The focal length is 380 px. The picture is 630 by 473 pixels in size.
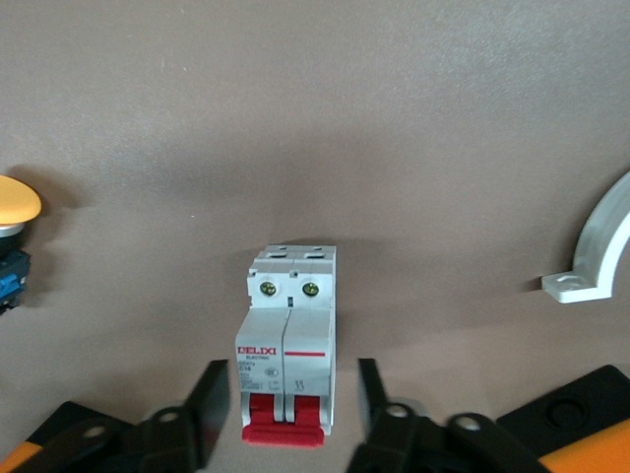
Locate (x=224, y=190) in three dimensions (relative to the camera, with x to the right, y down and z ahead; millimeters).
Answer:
(-47, -24, 193)

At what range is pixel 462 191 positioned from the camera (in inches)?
7.17

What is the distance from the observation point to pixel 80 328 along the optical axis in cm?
22.7

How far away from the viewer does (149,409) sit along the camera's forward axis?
9.51 inches

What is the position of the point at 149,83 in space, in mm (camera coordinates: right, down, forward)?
(-80, -74, 180)

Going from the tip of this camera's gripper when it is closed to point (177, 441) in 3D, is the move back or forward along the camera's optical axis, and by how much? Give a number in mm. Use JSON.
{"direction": "back", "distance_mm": 66}

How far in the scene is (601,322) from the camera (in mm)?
196

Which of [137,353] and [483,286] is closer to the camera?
[483,286]

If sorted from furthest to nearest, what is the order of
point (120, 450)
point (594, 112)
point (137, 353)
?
point (137, 353) > point (594, 112) > point (120, 450)

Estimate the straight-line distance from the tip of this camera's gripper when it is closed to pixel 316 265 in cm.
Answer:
4.9

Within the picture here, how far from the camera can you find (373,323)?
0.682ft

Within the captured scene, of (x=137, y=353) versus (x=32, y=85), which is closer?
(x=32, y=85)

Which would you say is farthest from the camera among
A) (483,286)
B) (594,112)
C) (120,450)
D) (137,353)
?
(137,353)

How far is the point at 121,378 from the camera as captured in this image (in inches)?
9.28

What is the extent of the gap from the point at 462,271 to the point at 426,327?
3.7 centimetres

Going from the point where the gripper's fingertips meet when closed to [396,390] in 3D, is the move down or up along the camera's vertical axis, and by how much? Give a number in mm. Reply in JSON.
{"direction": "down", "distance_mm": 29}

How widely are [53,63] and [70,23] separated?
0.82 inches

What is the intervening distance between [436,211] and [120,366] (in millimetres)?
207

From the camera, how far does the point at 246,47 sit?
0.561ft

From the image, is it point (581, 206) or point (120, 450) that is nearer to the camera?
point (120, 450)

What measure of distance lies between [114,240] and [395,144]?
0.157 m

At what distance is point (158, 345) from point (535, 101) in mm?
235

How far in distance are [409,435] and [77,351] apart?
0.710 ft

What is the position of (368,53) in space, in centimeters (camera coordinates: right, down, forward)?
(2.3, -8.1, 16.7)

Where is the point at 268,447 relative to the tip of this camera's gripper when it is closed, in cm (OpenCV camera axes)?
(-2.1, 7.5, 7.9)

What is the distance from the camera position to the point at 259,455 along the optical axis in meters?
0.246

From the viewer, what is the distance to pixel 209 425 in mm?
128
